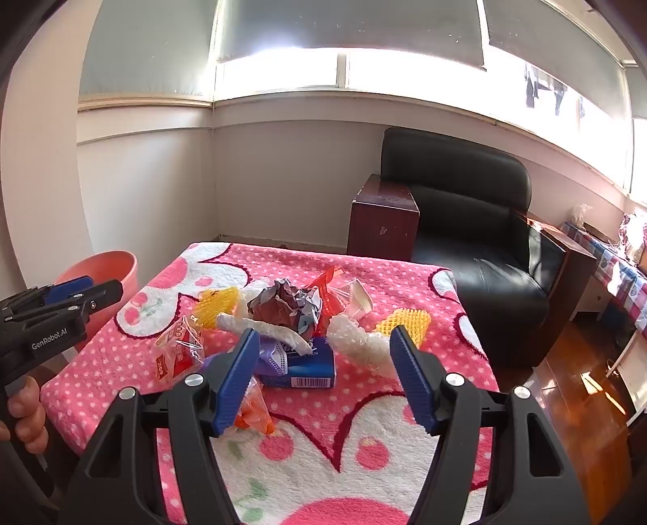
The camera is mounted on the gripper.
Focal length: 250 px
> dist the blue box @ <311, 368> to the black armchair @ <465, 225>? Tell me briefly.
roughly 103 centimetres
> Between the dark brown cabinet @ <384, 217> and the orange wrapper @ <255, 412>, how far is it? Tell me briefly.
Estimated: 56 centimetres.
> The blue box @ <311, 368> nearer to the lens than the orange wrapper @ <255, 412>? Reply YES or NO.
NO.
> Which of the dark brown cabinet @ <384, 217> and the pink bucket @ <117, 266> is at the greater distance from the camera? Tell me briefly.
Farther: the dark brown cabinet
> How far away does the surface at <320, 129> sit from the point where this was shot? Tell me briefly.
118 centimetres, roughly.
